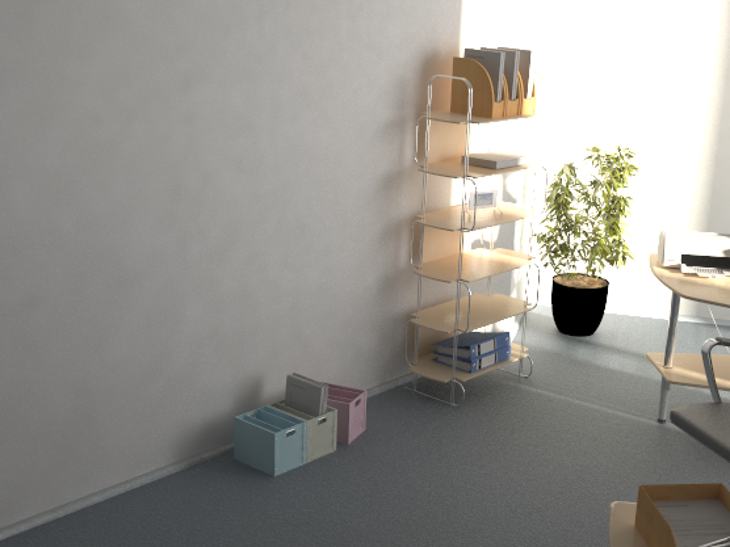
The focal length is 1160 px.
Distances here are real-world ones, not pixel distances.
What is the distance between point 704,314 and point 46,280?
4270 millimetres

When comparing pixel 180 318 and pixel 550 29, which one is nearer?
pixel 180 318

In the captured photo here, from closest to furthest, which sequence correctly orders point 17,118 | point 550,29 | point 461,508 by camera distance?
point 17,118
point 461,508
point 550,29

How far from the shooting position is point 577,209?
21.4 ft

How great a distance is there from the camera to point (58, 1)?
402 cm

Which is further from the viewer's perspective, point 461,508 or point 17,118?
point 461,508

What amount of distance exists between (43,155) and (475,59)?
86.3 inches

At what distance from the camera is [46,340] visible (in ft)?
14.0

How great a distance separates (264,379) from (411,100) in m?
1.49

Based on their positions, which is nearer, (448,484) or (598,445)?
(448,484)

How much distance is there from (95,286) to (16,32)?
38.1 inches

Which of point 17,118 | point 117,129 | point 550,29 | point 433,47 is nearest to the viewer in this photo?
point 17,118

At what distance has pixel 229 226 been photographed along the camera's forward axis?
481 centimetres

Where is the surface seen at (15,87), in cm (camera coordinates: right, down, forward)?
(-116, -62, 397)

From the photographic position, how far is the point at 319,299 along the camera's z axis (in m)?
5.31

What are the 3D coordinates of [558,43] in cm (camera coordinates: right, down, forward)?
(115, -136, 685)

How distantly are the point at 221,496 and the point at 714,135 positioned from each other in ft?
12.3

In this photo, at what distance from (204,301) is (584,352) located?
2512 millimetres

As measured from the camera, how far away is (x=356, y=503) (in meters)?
4.61

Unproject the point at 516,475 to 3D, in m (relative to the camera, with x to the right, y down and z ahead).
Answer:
(0.64, 0.86, 4.89)

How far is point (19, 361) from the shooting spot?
4206mm

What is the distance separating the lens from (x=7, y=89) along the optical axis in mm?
3950

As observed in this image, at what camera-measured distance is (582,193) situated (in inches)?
263
